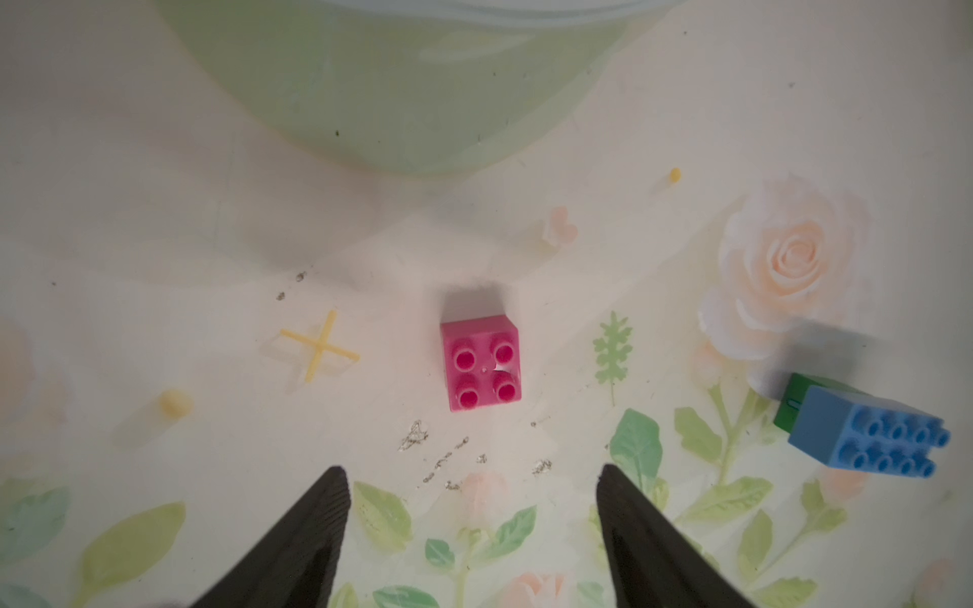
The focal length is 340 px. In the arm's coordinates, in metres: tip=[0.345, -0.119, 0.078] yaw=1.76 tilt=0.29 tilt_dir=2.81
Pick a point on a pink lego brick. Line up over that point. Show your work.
Pink lego brick: at (482, 362)
Where the gripper would land: (459, 398)
Offset right in the picture ≈ 0.010 m
Offset up in the picture ≈ 0.012 m
Picture right, in the arm's axes = (cos(yaw), sin(yaw)) = (cos(1.76), sin(1.76)) = (-0.188, 0.982)
Picture up, in the arm's axes = (-sin(yaw), cos(yaw)) = (-0.982, -0.188)
Move = offset right * picture right + offset up * picture up = 0.010 * (-0.188, 0.982) + 0.012 * (-0.982, -0.188) = (-0.014, 0.008) m
Target = tip + move = (0.345, -0.119) + (-0.014, 0.008) = (0.331, -0.111) m
Length of the move = sqrt((-0.014)^2 + 0.008^2) = 0.016 m
Lined up already (within 0.02 m)? 0.016 < 0.02, so yes
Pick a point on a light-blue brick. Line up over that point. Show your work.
Light-blue brick: at (864, 432)
Where the gripper would land: (459, 398)
Offset right in the picture ≈ 0.189 m
Offset up in the picture ≈ -0.026 m
Picture right, in the arm's axes = (cos(yaw), sin(yaw)) = (cos(1.76), sin(1.76)) = (-0.188, 0.982)
Picture up, in the arm's axes = (-sin(yaw), cos(yaw)) = (-0.982, -0.188)
Move = offset right * picture right + offset up * picture up = 0.189 * (-0.188, 0.982) + (-0.026) * (-0.982, -0.188) = (-0.010, 0.190) m
Target = tip + move = (0.345, -0.119) + (-0.010, 0.190) = (0.335, 0.071) m
Length of the move = sqrt((-0.010)^2 + 0.190^2) = 0.190 m
Lined up already (within 0.02 m)? 0.190 >= 0.02, so no
